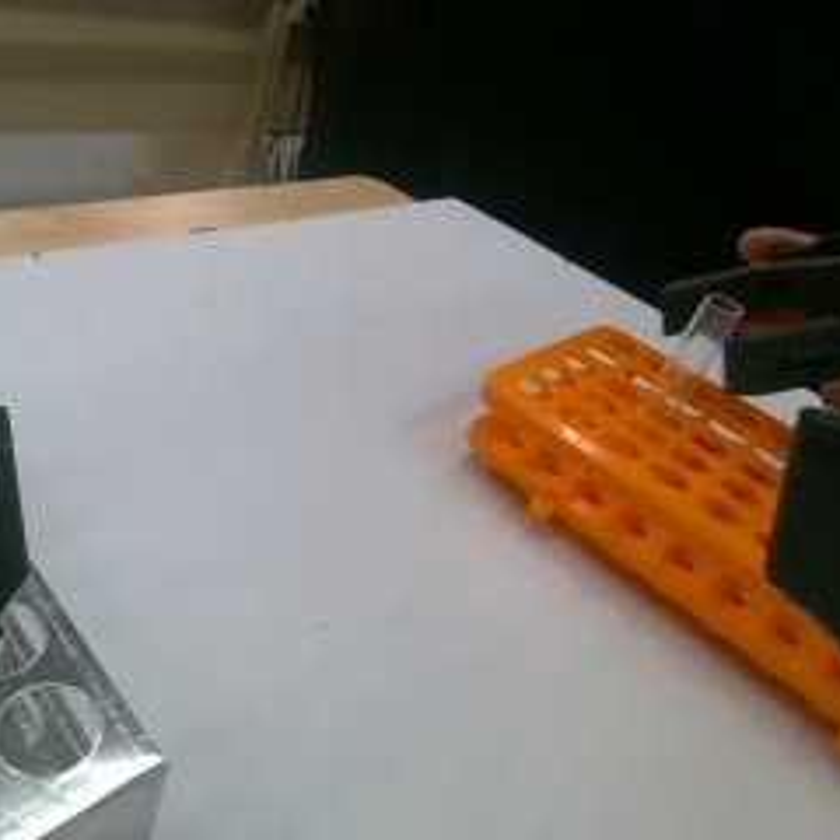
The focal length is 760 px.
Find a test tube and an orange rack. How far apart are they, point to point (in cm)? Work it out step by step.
Test tube: at (719, 313), depth ~ 32.1 cm
Orange rack: at (656, 481), depth ~ 30.1 cm
Gap in the image plane ~ 7.9 cm
Depth gap = 32.1 - 30.1 = 2.0 cm
Distance = sqrt(gap in the image plane**2 + depth gap**2) = sqrt(7.9**2 + 2.0**2) = 8.1 cm
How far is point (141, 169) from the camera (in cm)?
232.4
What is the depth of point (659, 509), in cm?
29.5
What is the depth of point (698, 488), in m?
0.305
